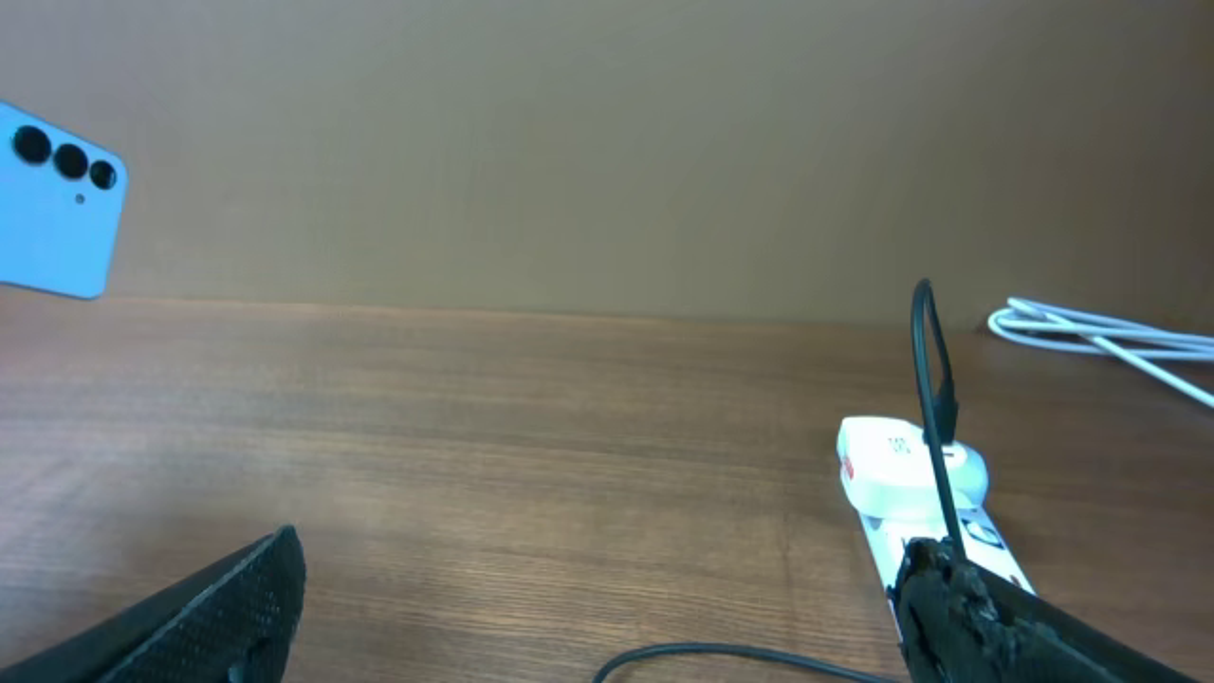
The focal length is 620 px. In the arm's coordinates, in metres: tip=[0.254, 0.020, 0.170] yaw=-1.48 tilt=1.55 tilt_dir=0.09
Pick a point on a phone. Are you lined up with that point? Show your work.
Phone: pixel (61, 173)
Going straight down, the gripper lands: below the picture
Error right in the picture ≈ -0.229 m
Error up in the picture ≈ 0.190 m
Picture right, in the arm's axes = (cos(yaw), sin(yaw)) = (cos(-1.48), sin(-1.48)) = (0.091, -0.996)
Picture up, in the arm's axes = (-sin(yaw), cos(yaw)) = (0.996, 0.091)
Move = error right × picture right + error up × picture up = -0.229 × (0.091, -0.996) + 0.190 × (0.996, 0.091) = (0.168, 0.245) m
Goal = tip + move = (0.254, 0.020) + (0.168, 0.245) = (0.422, 0.265) m
Distance to move = √(0.168² + 0.245²) = 0.297 m
Lined up (within 0.02 m)? 0.297 ≥ 0.02, so no
